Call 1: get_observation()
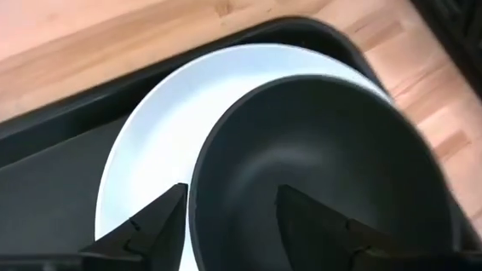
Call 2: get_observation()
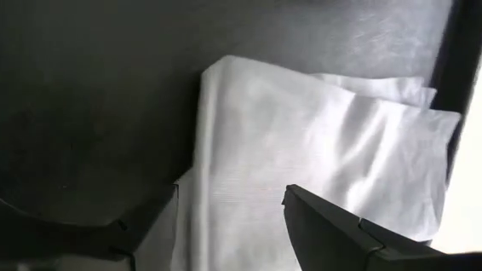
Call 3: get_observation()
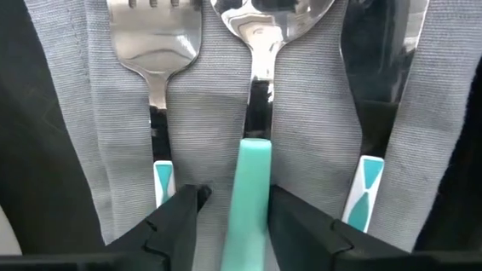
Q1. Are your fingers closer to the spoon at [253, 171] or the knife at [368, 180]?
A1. the spoon

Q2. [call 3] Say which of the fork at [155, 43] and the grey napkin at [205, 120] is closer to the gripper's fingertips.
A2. Should be the grey napkin.

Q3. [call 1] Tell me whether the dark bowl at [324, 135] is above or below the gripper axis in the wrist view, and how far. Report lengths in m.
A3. Looks like 0.002 m up.

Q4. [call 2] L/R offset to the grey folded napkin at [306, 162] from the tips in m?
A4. 0.046 m to the right or so.

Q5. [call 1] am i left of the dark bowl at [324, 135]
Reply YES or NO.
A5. YES

